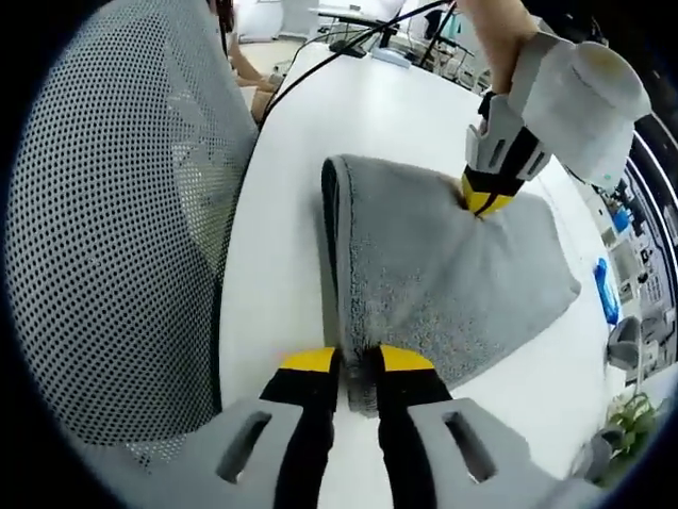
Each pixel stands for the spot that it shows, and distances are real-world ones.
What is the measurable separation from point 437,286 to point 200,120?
21.8 cm

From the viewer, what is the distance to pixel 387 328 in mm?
124

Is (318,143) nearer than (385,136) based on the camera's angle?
Yes

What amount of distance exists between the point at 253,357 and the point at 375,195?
0.419 feet

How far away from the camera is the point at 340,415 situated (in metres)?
0.106

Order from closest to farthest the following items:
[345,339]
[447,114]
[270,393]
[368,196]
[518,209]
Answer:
[270,393] → [345,339] → [368,196] → [518,209] → [447,114]

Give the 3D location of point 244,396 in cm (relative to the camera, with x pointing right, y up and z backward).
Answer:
(-5.4, -8.0, -10.0)

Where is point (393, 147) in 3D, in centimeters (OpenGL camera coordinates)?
(5.9, 11.8, -22.4)

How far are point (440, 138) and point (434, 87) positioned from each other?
31.4 centimetres

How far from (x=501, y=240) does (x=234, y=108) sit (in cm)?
28.6

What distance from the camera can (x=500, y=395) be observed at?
4.82 inches

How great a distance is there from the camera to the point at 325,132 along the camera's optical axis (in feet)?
0.696

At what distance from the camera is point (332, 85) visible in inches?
11.04

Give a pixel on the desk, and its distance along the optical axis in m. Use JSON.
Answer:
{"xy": [370, 117], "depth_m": 0.247}

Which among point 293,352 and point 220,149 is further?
point 220,149

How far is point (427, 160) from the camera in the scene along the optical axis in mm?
227

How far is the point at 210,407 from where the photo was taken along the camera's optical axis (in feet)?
0.343

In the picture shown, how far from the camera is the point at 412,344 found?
0.123 metres
